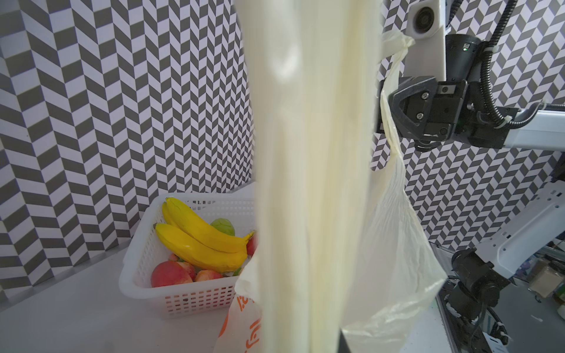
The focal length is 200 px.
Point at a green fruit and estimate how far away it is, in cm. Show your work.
Position in the image: (222, 224)
Edge pixels: (214, 220), (234, 230)
Apparent size = √((234 - 214)² + (230 - 220)²) = 22 px
Real size ≈ 5.0 cm
Depth = focal length × real size / apparent size = 200 × 5.0 / 22 = 45.5 cm
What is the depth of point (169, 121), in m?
0.464
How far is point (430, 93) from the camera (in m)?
0.229
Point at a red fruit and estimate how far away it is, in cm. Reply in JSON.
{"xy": [169, 274], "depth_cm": 31.2}
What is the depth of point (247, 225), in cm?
55.4
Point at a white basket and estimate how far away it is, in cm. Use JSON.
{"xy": [191, 298], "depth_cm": 30.2}
